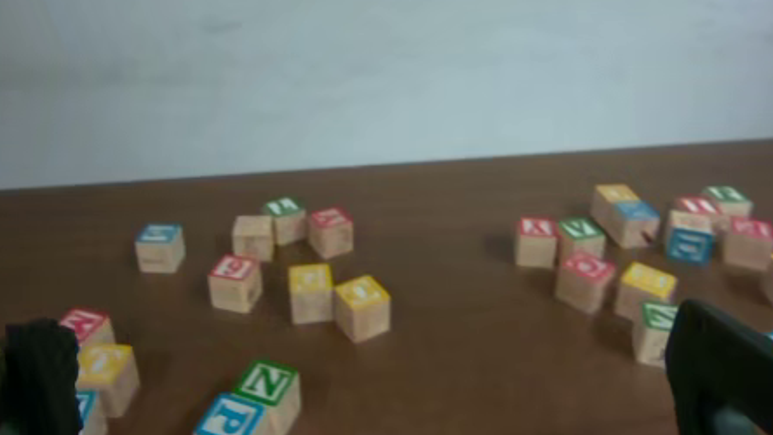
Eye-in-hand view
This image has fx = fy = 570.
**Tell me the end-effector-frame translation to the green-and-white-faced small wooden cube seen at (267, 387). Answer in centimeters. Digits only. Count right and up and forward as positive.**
[-5, -20, 16]

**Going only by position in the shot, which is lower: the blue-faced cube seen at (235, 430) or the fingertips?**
The blue-faced cube seen at (235, 430).

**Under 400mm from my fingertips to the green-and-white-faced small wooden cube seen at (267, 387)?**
Yes.

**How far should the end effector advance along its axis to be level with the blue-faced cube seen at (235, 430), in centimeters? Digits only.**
13

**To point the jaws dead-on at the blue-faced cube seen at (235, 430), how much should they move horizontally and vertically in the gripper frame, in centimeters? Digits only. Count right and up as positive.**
[-6, -20]

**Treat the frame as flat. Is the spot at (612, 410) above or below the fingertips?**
Below.

